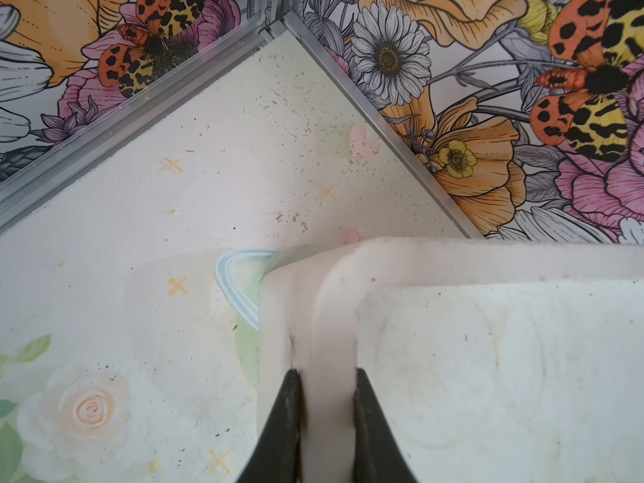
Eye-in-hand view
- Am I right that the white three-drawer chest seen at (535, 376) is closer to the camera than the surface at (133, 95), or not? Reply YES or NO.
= YES
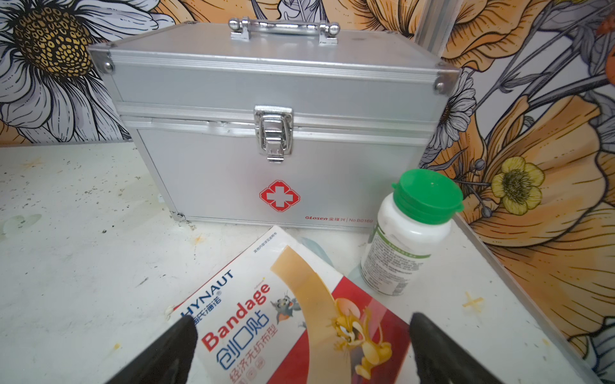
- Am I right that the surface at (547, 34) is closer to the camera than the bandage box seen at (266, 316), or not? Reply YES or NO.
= NO
